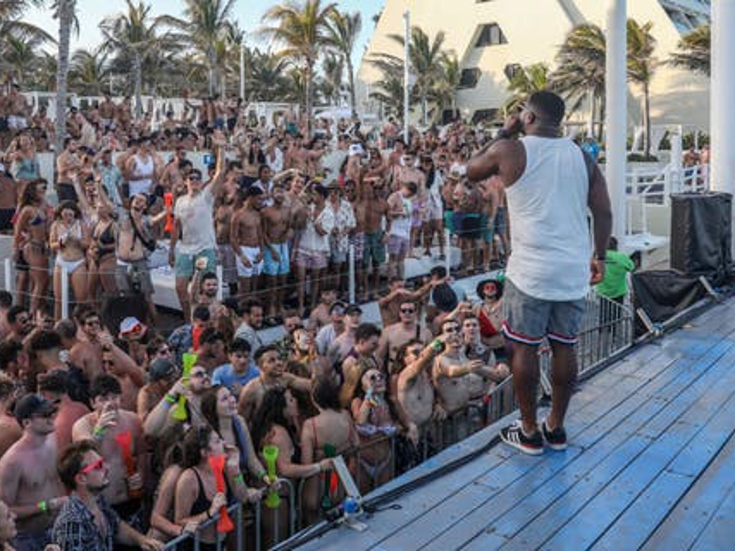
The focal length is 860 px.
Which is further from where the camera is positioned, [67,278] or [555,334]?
[67,278]

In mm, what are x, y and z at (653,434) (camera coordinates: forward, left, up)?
(4876, -1579, -882)

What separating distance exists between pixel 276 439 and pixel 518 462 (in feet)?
5.01

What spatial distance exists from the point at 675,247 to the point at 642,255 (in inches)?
265

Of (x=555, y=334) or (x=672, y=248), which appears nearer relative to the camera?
(x=555, y=334)

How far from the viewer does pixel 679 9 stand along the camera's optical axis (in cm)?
3948

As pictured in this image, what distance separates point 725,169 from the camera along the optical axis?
37.5 ft

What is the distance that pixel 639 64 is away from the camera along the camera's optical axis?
34.0 m

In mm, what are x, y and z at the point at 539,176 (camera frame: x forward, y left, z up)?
(4105, -806, 465)

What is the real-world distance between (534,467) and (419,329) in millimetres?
3406

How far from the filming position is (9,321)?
7.57 metres

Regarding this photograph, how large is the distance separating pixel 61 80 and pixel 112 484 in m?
12.0

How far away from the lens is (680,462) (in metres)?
4.45

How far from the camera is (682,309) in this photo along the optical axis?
9.61 m

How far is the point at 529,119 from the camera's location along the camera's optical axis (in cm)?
422

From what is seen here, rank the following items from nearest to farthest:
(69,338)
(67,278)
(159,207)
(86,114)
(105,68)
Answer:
(69,338) < (67,278) < (159,207) < (86,114) < (105,68)

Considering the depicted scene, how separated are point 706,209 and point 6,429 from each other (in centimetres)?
847

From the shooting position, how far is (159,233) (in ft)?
36.8

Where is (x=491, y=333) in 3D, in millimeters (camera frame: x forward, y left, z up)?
(7961, -1128, -527)

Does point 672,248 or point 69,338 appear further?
point 672,248

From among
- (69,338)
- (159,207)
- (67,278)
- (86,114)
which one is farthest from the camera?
(86,114)

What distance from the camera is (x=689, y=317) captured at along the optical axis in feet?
28.0

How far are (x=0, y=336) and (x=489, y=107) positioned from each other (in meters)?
36.8
